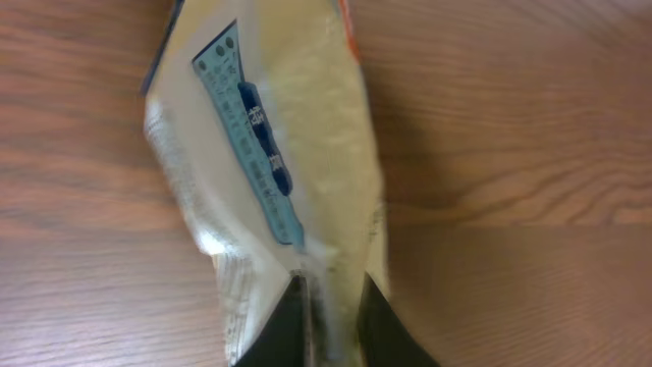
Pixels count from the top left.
The image puts point (38, 248) at a depth of 15 cm.
Taking depth into account, point (458, 297) and point (26, 30) are 30 cm apart.
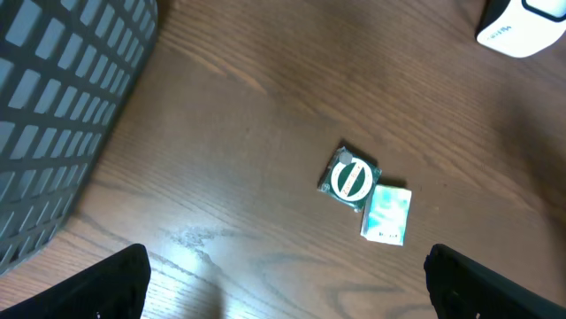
The image puts point (447, 61) at a depth of 42 cm.
Taking depth into account, point (522, 88) and point (447, 61) are 13 cm apart.
